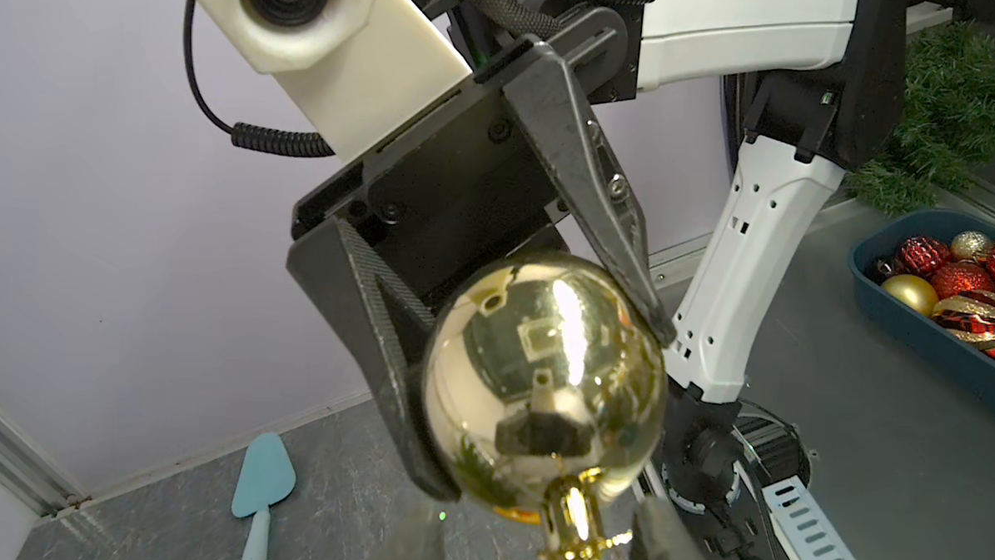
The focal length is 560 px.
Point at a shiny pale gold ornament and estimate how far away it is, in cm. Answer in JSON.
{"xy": [544, 370], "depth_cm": 10.5}
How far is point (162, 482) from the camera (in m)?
0.704
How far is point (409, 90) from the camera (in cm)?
15.5
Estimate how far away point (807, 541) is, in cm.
48.1
